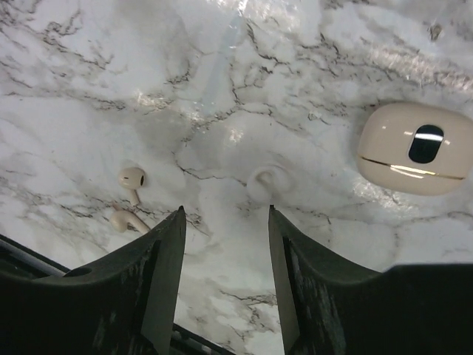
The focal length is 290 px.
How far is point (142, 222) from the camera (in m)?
0.226
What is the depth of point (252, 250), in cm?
21.2
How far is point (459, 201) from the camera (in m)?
0.165
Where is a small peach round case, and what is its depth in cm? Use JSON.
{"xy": [416, 146], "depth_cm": 13.8}
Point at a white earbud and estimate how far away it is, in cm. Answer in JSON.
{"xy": [131, 177], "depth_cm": 20.1}
